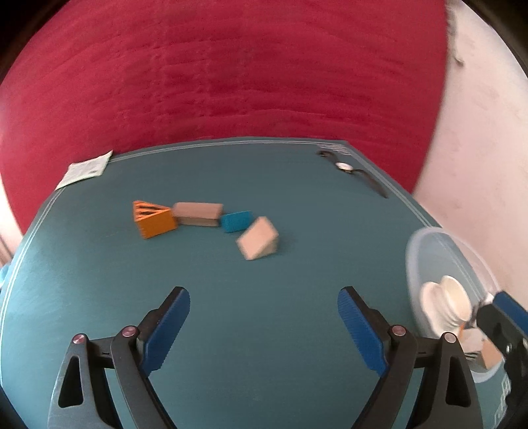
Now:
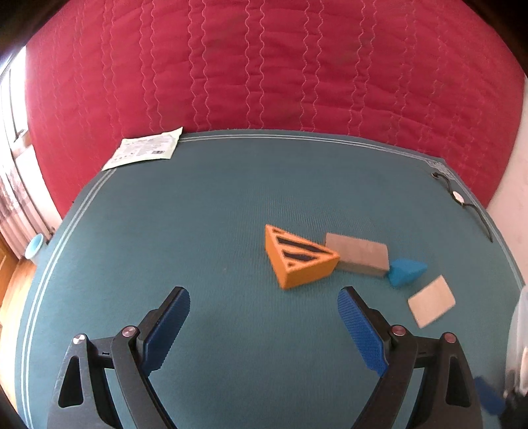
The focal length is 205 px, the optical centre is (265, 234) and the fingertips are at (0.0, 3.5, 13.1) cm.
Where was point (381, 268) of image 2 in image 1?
[211, 218]
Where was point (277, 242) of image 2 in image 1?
[137, 208]
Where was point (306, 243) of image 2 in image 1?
[152, 206]
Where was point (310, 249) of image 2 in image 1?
[154, 209]
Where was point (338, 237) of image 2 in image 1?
[184, 203]
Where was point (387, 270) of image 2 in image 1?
[217, 220]
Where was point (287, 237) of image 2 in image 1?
[144, 204]
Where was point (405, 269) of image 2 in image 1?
[234, 218]
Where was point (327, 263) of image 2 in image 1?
[161, 215]
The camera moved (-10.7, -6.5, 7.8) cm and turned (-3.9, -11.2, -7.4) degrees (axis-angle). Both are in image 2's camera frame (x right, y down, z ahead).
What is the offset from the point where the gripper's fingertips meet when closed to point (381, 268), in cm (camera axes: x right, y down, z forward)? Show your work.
Same point in image 1: (211, 218)
Lens distortion: too large to triangulate
Estimated depth ~ 14.7 cm
Right of the camera ~ 9.5 cm
Down from the camera ~ 2.8 cm
From the fingertips = (right, down, depth) - fingertips = (9.5, 2.8, 14.7) - (0.0, 3.5, 13.1) = (9.5, -0.7, 1.6) cm
Between the fingers? no
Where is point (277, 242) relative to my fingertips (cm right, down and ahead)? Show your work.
Same point in image 1: (137, 208)
Lens distortion: too large to triangulate
Estimated depth ~ 14.0 cm
Right of the camera = (x - centre x) * depth / focal length = (277 - 265) * 14.0 / 205 = 0.8 cm
Down from the camera = (y - centre y) * depth / focal length = (242 - 234) * 14.0 / 205 = 0.5 cm
From the fingertips = (right, down, depth) - fingertips = (0.8, 0.5, 14.0) - (0.0, 3.5, 13.1) = (0.8, -3.0, 0.9) cm
Between the fingers? no
